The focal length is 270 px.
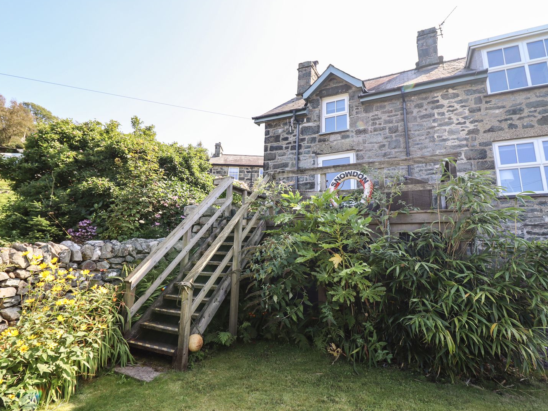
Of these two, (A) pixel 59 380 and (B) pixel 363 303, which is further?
(B) pixel 363 303

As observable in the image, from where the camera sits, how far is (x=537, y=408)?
262 cm

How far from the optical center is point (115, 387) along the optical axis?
284cm

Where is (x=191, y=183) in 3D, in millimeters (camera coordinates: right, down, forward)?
(-2961, -798, 9795)

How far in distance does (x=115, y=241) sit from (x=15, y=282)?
145 centimetres

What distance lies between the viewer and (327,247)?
3360 mm

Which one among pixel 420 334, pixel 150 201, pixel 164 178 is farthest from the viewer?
pixel 164 178

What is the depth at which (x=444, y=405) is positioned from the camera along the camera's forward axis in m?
2.63

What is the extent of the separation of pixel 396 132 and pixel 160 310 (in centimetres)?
773

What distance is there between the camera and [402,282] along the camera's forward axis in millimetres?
3363

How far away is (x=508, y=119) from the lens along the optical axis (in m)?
7.06

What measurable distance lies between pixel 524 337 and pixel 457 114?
663cm

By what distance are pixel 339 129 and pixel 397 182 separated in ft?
17.4

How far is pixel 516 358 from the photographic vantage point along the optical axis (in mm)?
2976

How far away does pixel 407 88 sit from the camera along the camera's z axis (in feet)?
26.4

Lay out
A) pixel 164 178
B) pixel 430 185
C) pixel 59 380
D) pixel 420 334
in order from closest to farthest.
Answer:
pixel 59 380
pixel 420 334
pixel 430 185
pixel 164 178

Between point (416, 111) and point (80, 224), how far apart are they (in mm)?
9445

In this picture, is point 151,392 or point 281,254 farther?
point 281,254

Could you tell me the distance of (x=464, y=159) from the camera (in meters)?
7.32

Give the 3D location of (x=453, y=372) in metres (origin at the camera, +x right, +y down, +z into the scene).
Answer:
(2.09, 1.95, 3.19)

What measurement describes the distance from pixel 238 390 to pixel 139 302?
1668 mm

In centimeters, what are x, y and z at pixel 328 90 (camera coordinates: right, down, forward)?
(184, -392, 930)
